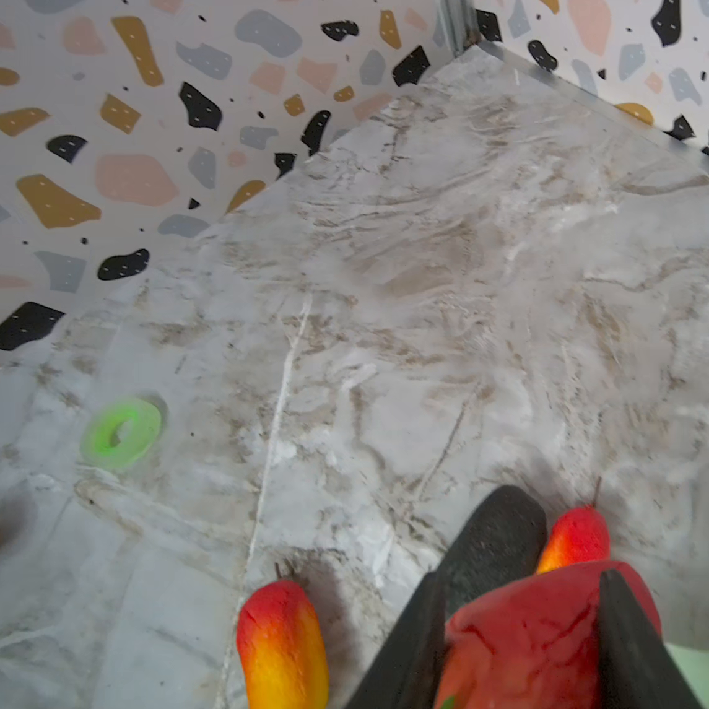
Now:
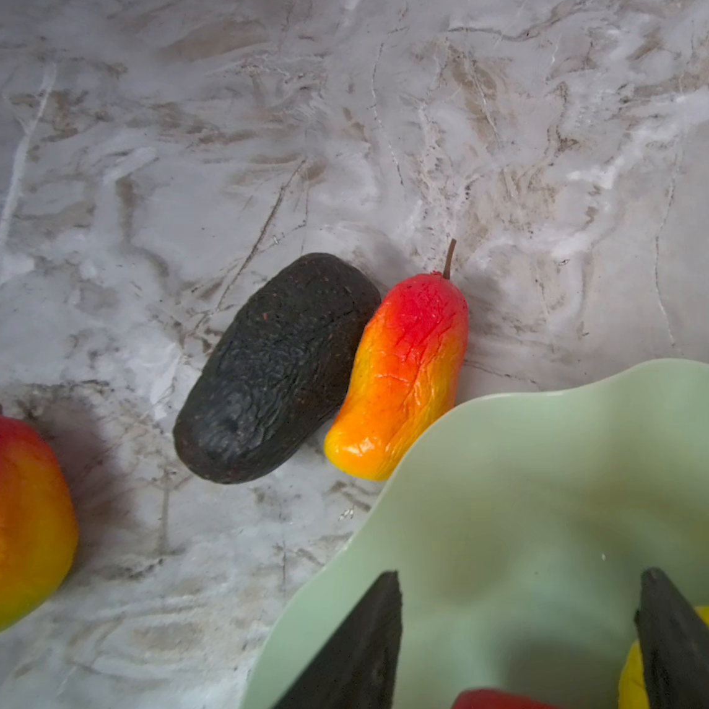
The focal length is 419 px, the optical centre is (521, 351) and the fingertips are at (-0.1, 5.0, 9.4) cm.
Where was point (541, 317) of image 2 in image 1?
[660, 535]
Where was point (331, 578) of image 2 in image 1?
out of view
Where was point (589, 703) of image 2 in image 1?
out of view
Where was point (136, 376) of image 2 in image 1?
[363, 549]
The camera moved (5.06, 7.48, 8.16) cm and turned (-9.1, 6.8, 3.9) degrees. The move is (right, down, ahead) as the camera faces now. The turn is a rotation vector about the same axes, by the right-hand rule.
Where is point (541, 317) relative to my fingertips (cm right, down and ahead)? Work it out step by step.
Match in image 1: (660, 535)
Lens distortion: small, but non-square pixels can throw off triangulation
Depth by eye: about 20.3 cm
Right of the camera: about 1.0 cm
Down from the camera: about -1.5 cm
Offset = (right, down, depth) - fingertips = (1.0, -1.5, 20.3) - (-0.1, 5.0, 9.4) = (1.1, -6.5, 10.9) cm
Would the fingertips close on that exact spot? no
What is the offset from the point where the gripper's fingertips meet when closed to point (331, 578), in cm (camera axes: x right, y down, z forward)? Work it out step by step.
Match in image 1: out of view, so can't triangulate
Depth by eye: about 11.1 cm
Right of the camera: about -5.0 cm
Down from the camera: about 5.6 cm
Offset = (right, down, depth) - fingertips = (-5.0, 5.6, 11.1) - (-0.1, 5.0, 9.4) = (-4.9, 0.6, 1.7) cm
Would the fingertips close on that exact spot? maybe
